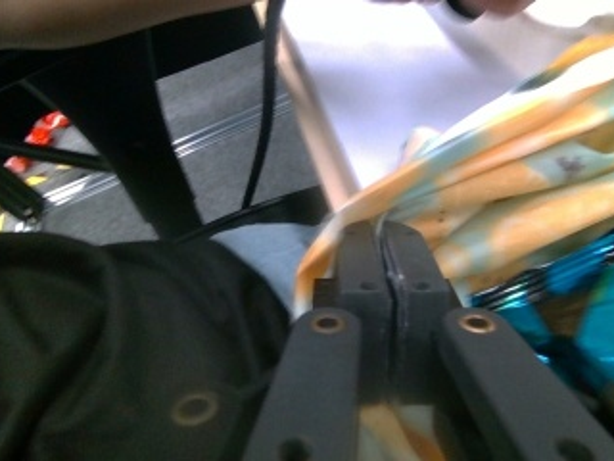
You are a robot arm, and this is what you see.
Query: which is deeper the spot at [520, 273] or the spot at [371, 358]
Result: The spot at [520, 273].
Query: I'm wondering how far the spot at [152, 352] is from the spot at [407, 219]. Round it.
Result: 18 centimeters.
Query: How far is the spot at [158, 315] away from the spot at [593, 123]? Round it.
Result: 24 centimeters.
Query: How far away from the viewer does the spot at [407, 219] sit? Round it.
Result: 12 centimeters.
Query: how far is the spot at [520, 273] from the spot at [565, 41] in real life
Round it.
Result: 17 centimeters.
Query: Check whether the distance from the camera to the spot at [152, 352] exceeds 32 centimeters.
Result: No.
